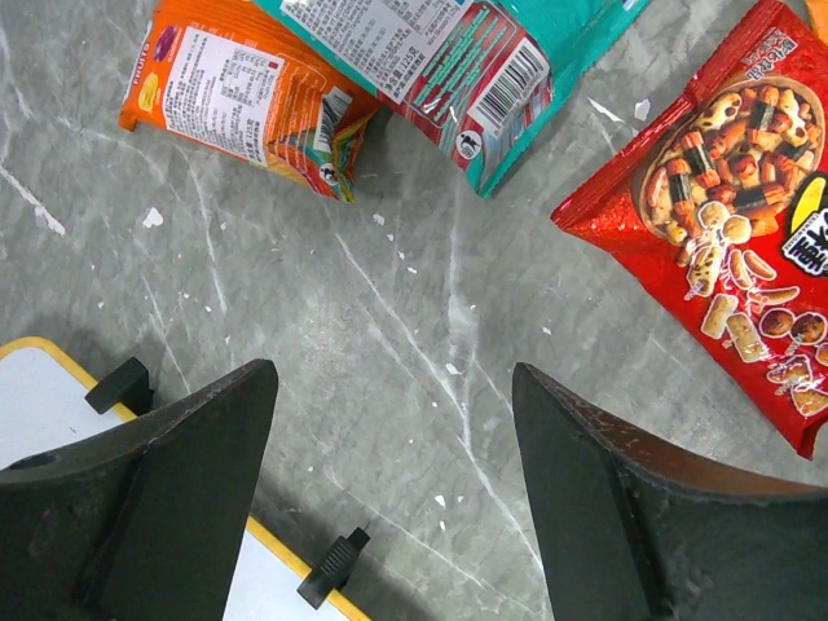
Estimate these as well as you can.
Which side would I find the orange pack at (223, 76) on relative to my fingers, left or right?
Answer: left
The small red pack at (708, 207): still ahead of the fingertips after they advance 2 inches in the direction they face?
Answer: yes
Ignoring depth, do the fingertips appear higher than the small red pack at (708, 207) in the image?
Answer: no
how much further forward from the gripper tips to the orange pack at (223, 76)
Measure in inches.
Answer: 5.5 inches
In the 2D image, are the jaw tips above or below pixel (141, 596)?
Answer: above
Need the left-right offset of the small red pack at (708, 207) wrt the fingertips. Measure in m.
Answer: right by 0.108 meters
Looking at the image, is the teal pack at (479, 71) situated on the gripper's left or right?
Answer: right
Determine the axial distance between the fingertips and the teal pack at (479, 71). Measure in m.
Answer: 0.121 meters
